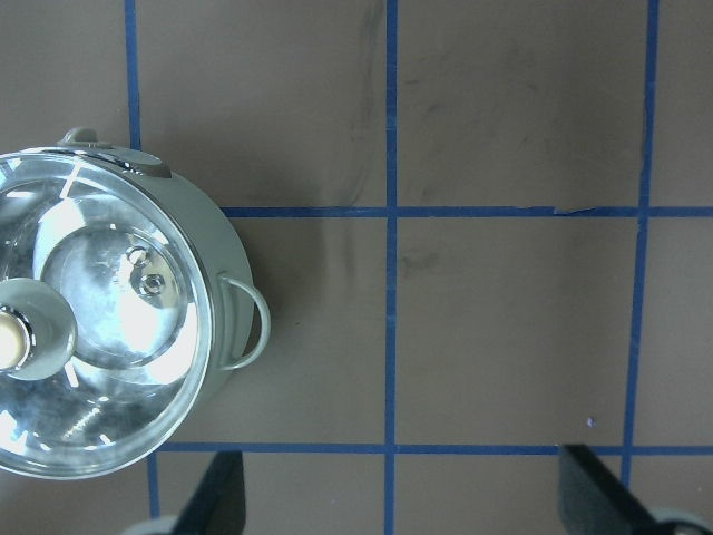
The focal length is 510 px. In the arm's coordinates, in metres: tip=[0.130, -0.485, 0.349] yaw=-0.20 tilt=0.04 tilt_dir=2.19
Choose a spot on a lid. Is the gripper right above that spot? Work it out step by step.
Lid: at (105, 309)
Spot straight below the gripper: (382, 303)
Offset right in the image: about -0.248 m
Offset up in the image: about 0.005 m
Image right, in the arm's axes = (cos(yaw), sin(yaw)) = (cos(-0.20), sin(-0.20)) = (0.980, -0.199)
Image up, in the arm's axes = (-sin(yaw), cos(yaw)) = (0.199, 0.980)
Move = offset right * image right + offset up * image up = -0.248 * (0.980, -0.199) + 0.005 * (0.199, 0.980) = (-0.242, 0.054) m
Target = tip + move = (0.130, -0.485) + (-0.242, 0.054) = (-0.112, -0.431) m
Length of the move = sqrt((-0.242)^2 + 0.054^2) = 0.248 m
Lined up (within 0.02 m)? 0.248 >= 0.02, so no
